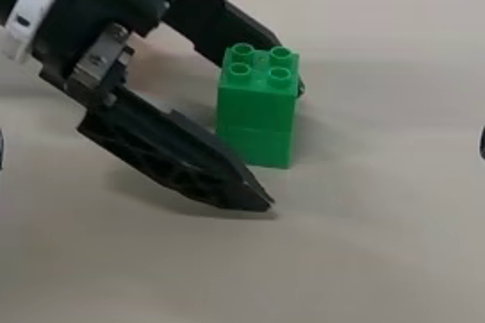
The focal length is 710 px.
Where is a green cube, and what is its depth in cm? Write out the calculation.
Pixel: (259, 88)
Edge pixels: (217, 100), (295, 109)
Size in pixels = √((295 − 217)² + (109 − 100)²) = 79 px
True size ≈ 2.9 cm
Depth = focal length × true size ÷ size in pixels = 710 × 2.9 ÷ 79 = 26.1 cm
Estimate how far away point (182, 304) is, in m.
0.224
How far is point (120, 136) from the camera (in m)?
0.253
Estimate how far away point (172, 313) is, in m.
0.221
